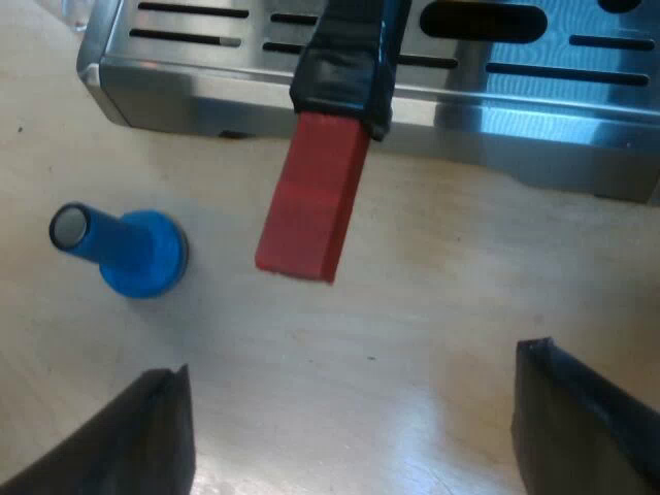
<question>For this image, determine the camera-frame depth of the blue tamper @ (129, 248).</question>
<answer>approximately 336 mm</answer>
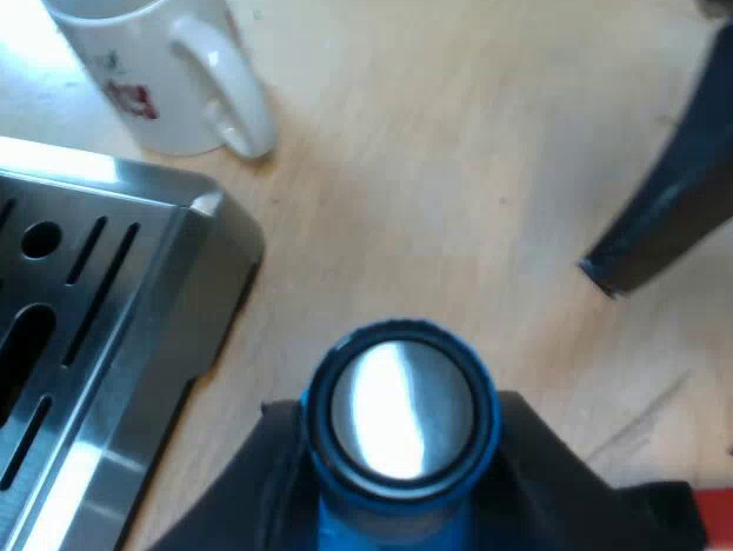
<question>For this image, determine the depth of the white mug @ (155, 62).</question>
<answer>approximately 338 mm</answer>
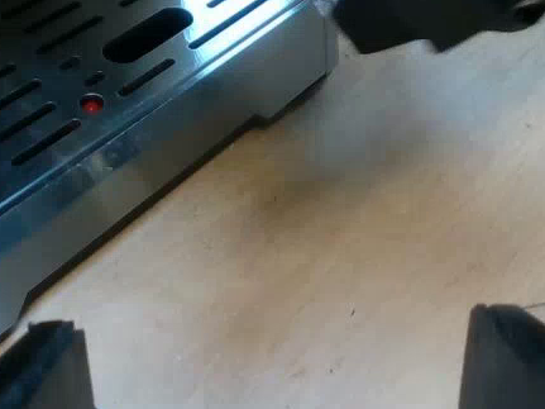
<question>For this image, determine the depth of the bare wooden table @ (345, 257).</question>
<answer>approximately 379 mm</answer>
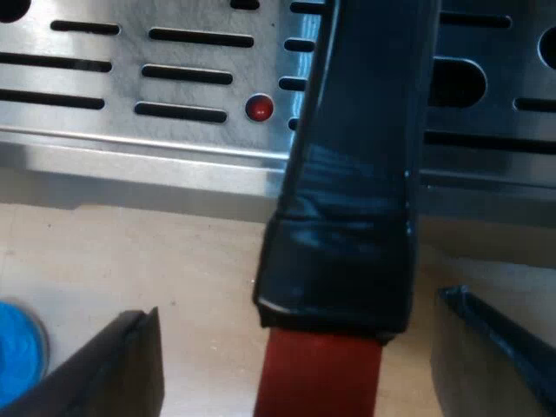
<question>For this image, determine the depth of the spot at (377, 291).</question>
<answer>approximately 87 mm</answer>
